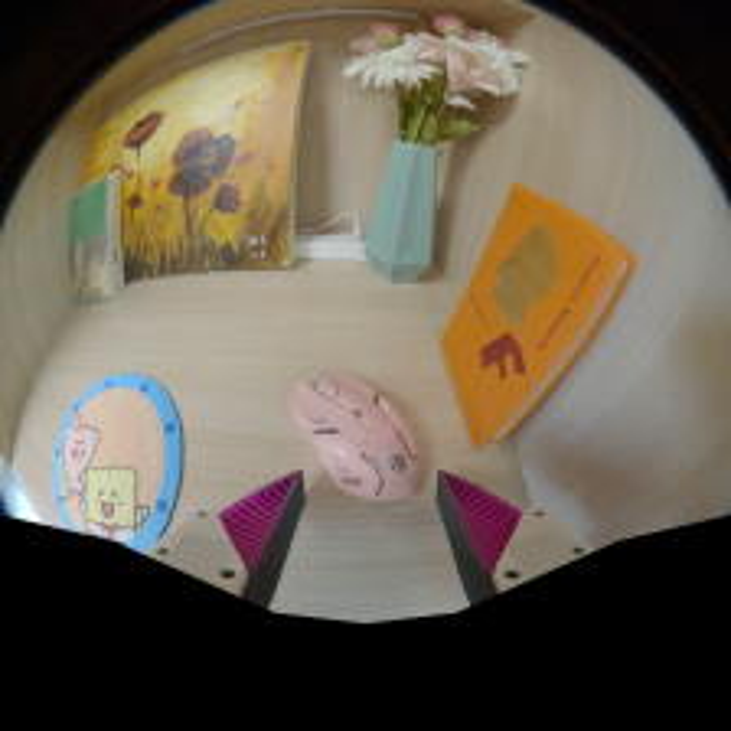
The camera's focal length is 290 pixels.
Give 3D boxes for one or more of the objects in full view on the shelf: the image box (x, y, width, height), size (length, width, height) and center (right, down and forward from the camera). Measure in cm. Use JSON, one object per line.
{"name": "pink computer mouse", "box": [290, 372, 131, 131], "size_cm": [11.4, 6.0, 4.0], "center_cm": [-0.8, 5.3, 20.5]}

